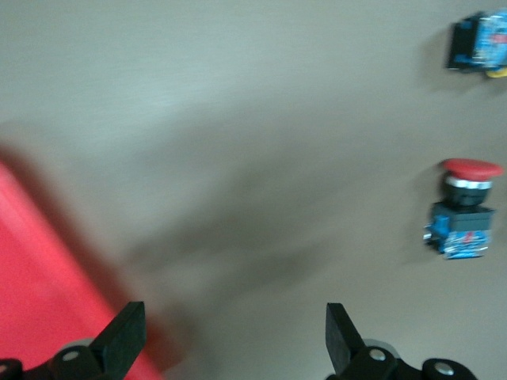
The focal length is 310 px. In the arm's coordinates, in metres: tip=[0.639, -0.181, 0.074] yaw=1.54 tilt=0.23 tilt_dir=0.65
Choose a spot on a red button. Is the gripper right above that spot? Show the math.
Red button: pixel (467, 169)
Where the gripper would land: (227, 245)
Offset right in the picture ≈ 0.185 m
Offset up in the picture ≈ 0.057 m
Picture right, in the arm's axes = (cos(yaw), sin(yaw)) = (cos(1.54), sin(1.54)) = (0.031, 1.000)
Picture up, in the arm's axes = (-sin(yaw), cos(yaw)) = (-1.000, 0.031)
Move = offset right × picture right + offset up × picture up = 0.185 × (0.031, 1.000) + 0.057 × (-1.000, 0.031) = (-0.051, 0.187) m
Target = tip + move = (0.639, -0.181) + (-0.051, 0.187) = (0.588, 0.006) m
Distance to move = √((-0.051)² + 0.187²) = 0.194 m
Lined up (within 0.02 m)? 0.194 ≥ 0.02, so no
